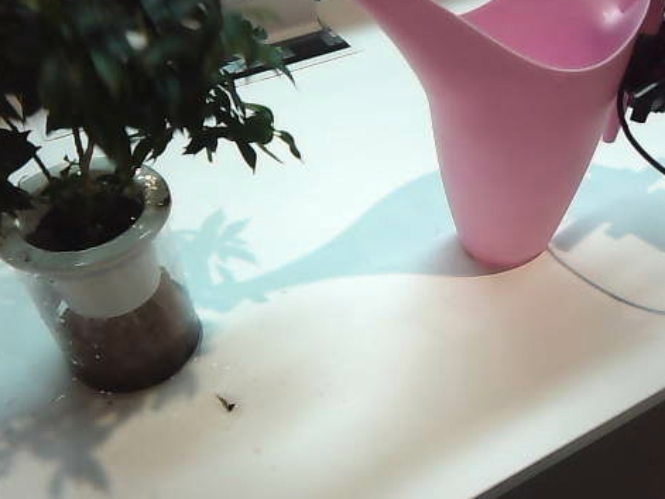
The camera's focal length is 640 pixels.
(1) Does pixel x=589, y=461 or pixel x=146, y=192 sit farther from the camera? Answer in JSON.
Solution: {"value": "pixel x=589, y=461"}
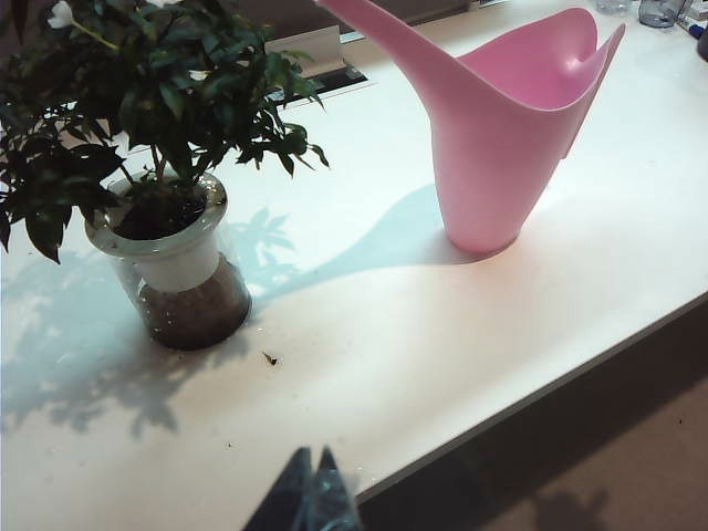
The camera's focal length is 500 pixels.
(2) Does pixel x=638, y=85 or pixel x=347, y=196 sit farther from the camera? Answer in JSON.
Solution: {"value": "pixel x=638, y=85"}
